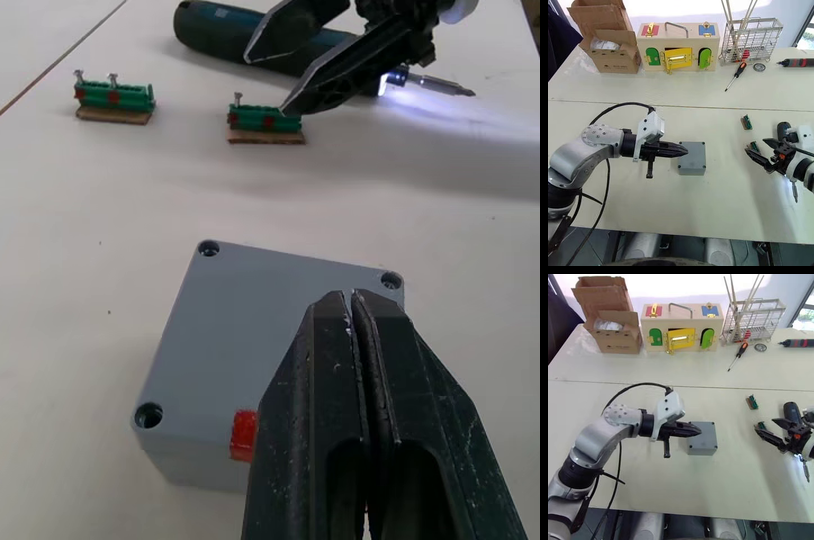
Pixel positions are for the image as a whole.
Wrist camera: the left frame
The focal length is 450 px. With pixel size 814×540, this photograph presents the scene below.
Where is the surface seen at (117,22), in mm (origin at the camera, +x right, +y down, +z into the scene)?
(-127, -207, 379)

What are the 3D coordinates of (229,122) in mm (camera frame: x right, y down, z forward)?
(-26, -96, 291)

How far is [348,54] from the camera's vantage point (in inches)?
9.54

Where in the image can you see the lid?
(282, 327)

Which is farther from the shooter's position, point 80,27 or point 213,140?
point 80,27

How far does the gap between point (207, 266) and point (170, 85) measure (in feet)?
0.73

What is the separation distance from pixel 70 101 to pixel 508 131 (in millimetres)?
317

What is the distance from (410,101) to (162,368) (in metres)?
0.30

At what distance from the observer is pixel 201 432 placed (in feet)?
0.40

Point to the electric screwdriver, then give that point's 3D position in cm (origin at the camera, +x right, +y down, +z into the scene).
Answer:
[242, 29], at (-2.0, -18.2, 33.6)

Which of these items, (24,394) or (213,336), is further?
(24,394)

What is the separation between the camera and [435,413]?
0.06 m

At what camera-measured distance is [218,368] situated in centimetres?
13.3

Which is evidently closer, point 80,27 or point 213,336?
point 213,336

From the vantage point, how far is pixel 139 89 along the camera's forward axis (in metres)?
0.29

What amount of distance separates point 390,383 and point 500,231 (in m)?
0.23

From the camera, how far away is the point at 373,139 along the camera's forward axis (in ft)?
1.00

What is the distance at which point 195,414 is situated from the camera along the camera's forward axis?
0.407 ft

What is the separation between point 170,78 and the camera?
0.33 m
